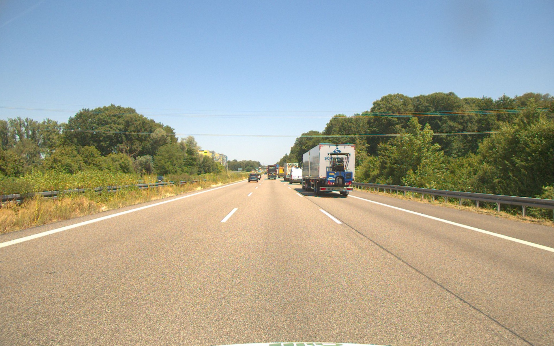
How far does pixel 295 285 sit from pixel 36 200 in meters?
11.7

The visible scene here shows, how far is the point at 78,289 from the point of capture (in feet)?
19.7

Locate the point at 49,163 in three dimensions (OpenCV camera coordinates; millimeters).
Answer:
(-33681, -955, 67518)

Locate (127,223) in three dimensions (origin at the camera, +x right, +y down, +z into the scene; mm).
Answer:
(-4636, 1518, 14067)

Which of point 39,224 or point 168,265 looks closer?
point 168,265

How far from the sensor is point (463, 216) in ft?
57.9

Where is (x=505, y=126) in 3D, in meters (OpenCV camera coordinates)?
(11.84, -2.23, 24.64)

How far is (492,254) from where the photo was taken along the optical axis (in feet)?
29.8

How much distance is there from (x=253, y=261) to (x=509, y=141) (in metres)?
20.7

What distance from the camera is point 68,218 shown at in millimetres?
15257

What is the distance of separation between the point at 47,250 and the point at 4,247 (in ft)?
3.47

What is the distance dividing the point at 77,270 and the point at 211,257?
7.45 feet

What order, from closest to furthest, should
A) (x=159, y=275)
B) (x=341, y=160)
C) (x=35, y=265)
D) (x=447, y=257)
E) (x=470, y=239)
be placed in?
(x=159, y=275) < (x=35, y=265) < (x=447, y=257) < (x=470, y=239) < (x=341, y=160)

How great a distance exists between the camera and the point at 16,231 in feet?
39.1

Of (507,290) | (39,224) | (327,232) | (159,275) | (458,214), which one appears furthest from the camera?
(458,214)

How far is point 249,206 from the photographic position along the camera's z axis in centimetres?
2201

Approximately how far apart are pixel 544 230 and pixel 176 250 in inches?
412

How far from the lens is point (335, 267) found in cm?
777

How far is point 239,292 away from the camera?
19.7ft

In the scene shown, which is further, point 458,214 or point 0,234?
point 458,214

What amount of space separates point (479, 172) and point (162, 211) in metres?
19.5

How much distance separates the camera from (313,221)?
15.4m

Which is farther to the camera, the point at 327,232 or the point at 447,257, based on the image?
the point at 327,232
